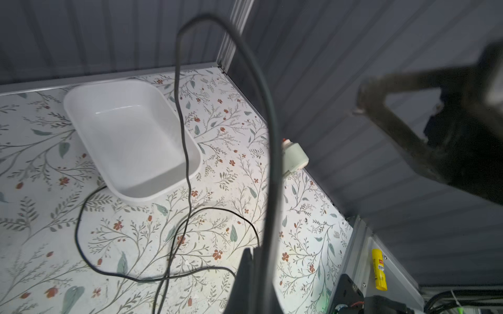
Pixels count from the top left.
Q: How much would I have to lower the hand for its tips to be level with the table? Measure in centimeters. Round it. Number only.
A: 28
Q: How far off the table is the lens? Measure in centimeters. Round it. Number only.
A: 38
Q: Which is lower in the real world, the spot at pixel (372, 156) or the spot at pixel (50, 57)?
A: spot at pixel (50, 57)
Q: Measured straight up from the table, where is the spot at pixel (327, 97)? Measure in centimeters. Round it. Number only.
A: 18
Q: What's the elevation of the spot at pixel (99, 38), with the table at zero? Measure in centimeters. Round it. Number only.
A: 7
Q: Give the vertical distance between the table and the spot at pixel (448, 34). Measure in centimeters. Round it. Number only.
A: 41
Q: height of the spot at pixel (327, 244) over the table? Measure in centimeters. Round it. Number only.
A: 0
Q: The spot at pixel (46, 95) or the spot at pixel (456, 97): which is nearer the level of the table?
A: spot at pixel (46, 95)
